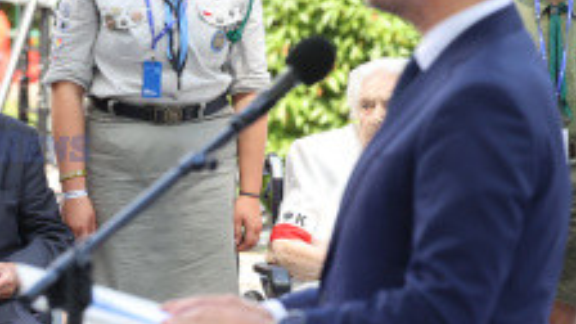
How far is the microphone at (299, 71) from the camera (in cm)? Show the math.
Edge pixels: (225, 142), (329, 39)
True size across the line of sight ~ 22.2 cm
Size in pixels = sqrt((329 - 225)**2 + (142 - 39)**2) = 146 px
Focal length ~ 3580 px
Distance = focal length * true size / size in pixels = 3580 * 22.2 / 146 = 544.4 cm
